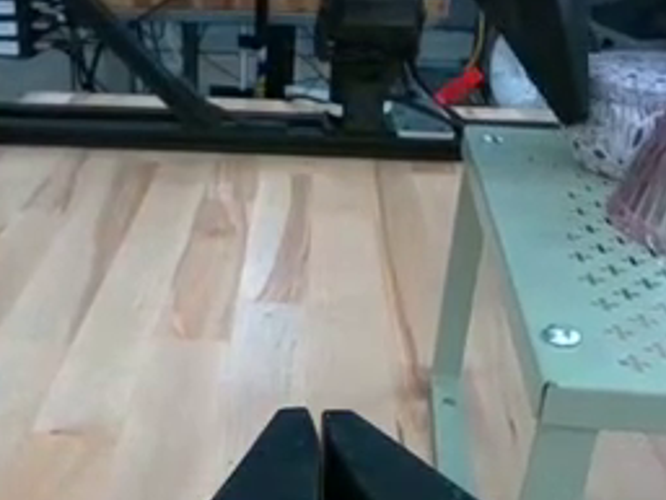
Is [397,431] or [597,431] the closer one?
[597,431]

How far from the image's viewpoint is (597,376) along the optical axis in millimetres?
203

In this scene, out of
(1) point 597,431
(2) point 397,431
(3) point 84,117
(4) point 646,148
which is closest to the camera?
(1) point 597,431

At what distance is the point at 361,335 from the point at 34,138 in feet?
1.392

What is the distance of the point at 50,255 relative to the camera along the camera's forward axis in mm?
553

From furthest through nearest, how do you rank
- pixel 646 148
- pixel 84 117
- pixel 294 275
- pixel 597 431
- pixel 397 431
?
pixel 84 117, pixel 294 275, pixel 397 431, pixel 646 148, pixel 597 431

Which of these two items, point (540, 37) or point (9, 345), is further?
point (9, 345)

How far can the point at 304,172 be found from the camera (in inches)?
28.74

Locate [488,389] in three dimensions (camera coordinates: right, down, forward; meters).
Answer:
(0.079, 0.072, 0.439)

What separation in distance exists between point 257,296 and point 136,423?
0.474 feet

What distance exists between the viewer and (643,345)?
217 millimetres

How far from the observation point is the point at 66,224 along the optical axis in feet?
1.966

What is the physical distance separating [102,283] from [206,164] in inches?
9.16

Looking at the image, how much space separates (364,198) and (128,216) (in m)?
0.186

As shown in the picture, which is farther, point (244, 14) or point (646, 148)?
point (244, 14)

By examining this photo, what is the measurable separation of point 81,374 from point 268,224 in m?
0.226

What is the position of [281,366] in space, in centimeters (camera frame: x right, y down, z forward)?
(-2.8, 6.2, 44.6)

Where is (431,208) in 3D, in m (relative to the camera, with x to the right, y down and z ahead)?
(0.074, -0.031, 0.670)

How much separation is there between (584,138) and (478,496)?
0.154 m

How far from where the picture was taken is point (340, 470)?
8.8 cm

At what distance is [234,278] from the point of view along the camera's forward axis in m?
0.537

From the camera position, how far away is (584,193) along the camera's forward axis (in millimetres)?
317

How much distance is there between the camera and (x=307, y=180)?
711 millimetres
